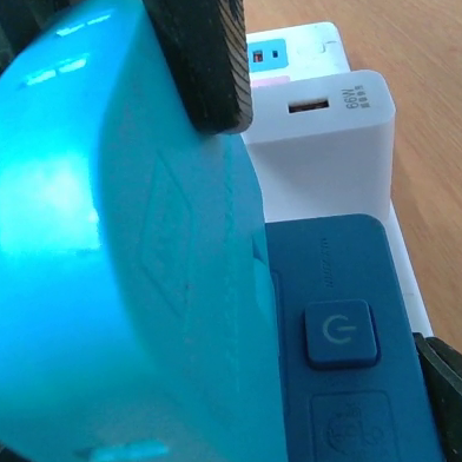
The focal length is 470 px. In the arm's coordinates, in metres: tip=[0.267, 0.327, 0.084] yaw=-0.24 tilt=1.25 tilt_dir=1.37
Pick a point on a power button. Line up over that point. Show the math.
Power button: pixel (338, 334)
Going straight down, the gripper lands at: (257, 364)
Offset right in the picture ≈ 0.016 m
Offset up in the picture ≈ -0.002 m
Picture right, in the arm's axes = (cos(yaw), sin(yaw)) = (cos(-0.24), sin(-0.24)) = (0.971, -0.238)
Picture up, in the arm's axes = (-sin(yaw), cos(yaw)) = (0.238, 0.971)
Move = offset right * picture right + offset up * picture up = 0.016 * (0.971, -0.238) + (-0.002) * (0.238, 0.971) = (0.015, -0.006) m
Target = tip + move = (0.267, 0.327) + (0.015, -0.006) = (0.282, 0.321) m
Length of the move = sqrt(0.015^2 + (-0.006)^2) = 0.016 m
Lined up before the move (within 0.02 m)? 0.016 < 0.02, so yes
